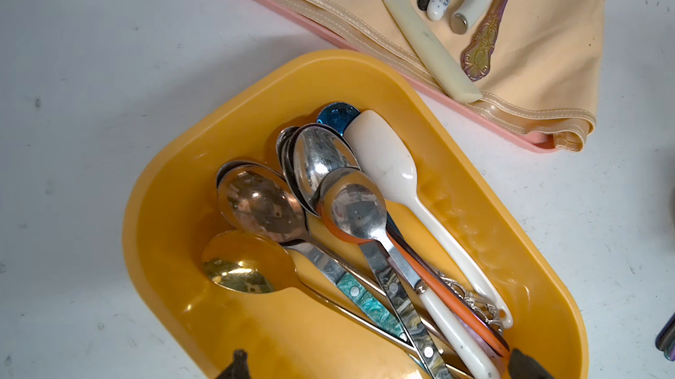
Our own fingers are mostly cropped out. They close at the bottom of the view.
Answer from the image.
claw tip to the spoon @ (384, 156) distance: 13.2 cm
